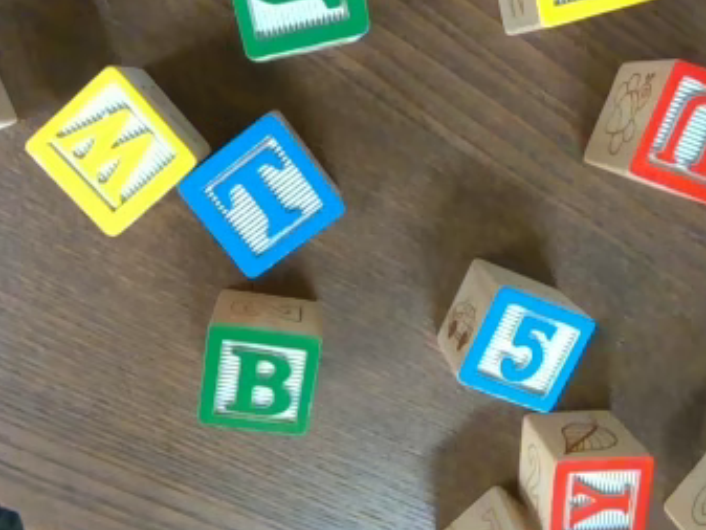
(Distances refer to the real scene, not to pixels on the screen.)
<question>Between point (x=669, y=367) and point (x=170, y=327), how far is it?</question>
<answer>~16.2 centimetres</answer>
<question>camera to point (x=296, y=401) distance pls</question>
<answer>~18.5 centimetres</answer>
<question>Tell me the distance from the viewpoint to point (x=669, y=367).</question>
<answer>~22.3 centimetres</answer>
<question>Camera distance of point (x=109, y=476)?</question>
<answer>~22.1 centimetres</answer>
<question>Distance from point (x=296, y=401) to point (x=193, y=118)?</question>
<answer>~8.4 centimetres</answer>
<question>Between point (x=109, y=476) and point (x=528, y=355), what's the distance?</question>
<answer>~14.0 centimetres</answer>
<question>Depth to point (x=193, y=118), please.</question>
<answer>~19.3 centimetres</answer>
